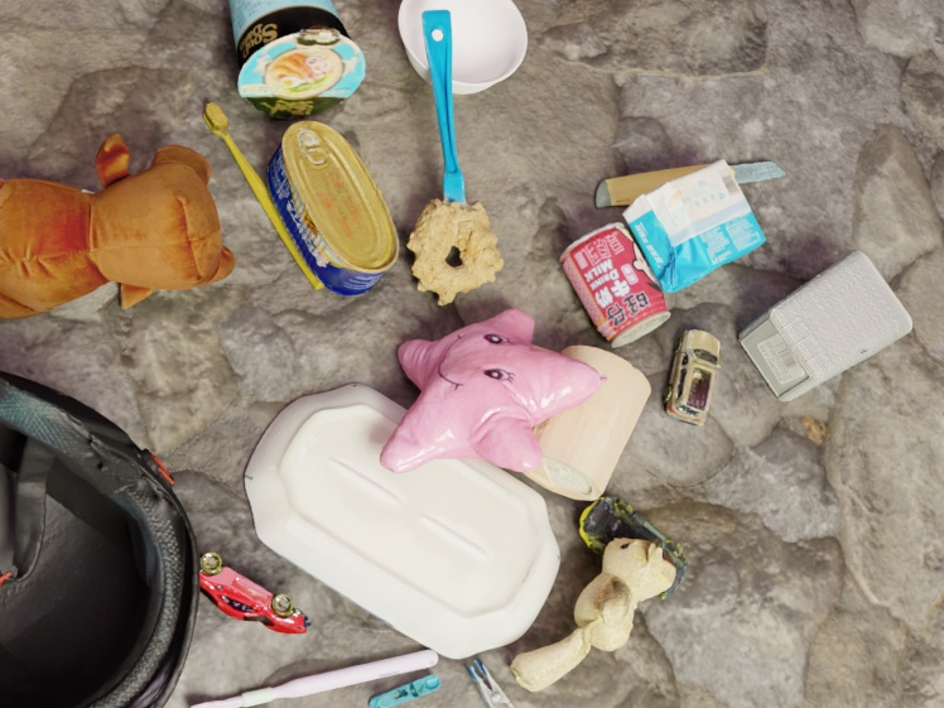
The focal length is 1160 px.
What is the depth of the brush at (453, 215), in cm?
99.9
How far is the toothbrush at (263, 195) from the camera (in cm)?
99.1
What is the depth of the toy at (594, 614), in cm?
91.1
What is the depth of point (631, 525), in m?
0.952
